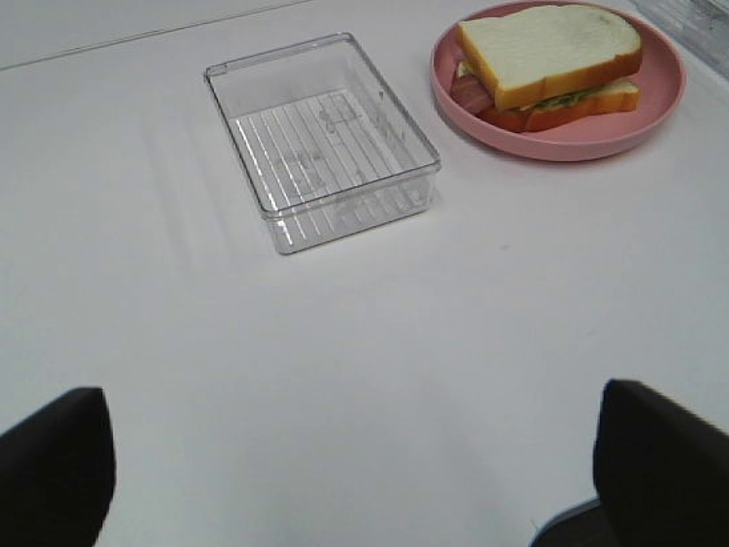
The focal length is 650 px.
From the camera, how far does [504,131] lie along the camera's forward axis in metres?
0.513

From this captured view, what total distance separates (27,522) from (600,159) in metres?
0.512

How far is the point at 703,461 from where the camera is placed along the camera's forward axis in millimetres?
91

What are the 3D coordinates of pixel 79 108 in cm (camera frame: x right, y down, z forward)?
(-25.9, -15.0, 59.2)

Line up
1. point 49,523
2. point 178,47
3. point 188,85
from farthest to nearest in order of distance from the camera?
1. point 178,47
2. point 188,85
3. point 49,523

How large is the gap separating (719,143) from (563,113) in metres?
0.125

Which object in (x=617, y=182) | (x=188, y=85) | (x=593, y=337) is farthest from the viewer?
(x=188, y=85)

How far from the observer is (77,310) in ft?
1.468

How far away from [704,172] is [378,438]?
33.5cm

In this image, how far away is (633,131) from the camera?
537 millimetres

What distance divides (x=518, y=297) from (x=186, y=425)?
0.227 m

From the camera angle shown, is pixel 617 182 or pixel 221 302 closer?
pixel 221 302

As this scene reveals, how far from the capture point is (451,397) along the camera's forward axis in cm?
39.8

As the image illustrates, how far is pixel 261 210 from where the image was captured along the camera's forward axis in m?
0.444

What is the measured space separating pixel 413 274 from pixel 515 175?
13.1 cm

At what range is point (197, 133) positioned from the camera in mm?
565

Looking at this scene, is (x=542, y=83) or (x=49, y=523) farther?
(x=542, y=83)

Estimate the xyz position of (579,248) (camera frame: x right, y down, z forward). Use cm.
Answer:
(15.2, -1.8, 46.9)

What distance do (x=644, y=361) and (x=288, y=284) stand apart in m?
0.234

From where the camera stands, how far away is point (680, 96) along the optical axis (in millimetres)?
528

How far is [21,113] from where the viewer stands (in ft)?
1.931

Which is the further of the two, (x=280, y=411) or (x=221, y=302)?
(x=221, y=302)

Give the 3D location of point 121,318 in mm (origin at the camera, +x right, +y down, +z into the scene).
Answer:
(-164, 30, 442)
